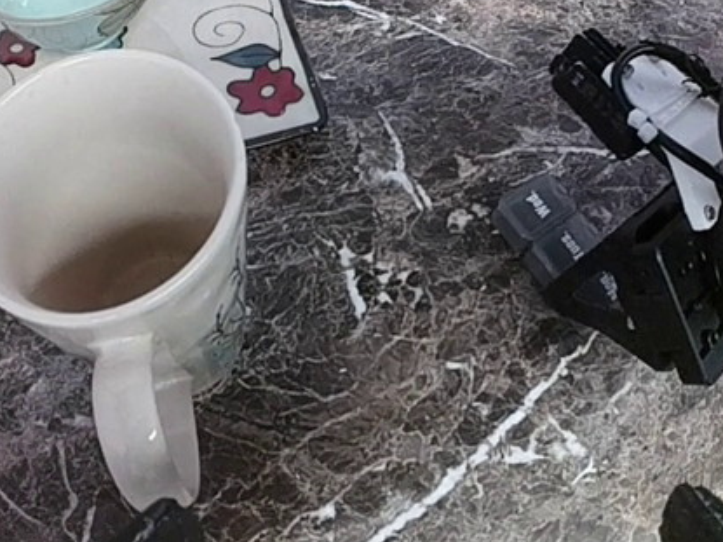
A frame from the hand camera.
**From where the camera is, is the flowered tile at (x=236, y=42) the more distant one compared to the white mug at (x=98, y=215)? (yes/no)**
yes

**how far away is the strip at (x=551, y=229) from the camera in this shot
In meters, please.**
about 0.304 m

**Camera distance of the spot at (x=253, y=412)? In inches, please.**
about 10.7 in

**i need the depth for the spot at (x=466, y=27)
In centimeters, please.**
about 38.9 cm

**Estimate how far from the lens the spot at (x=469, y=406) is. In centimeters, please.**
about 28.3 cm

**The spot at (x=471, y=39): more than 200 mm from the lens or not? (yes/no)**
yes

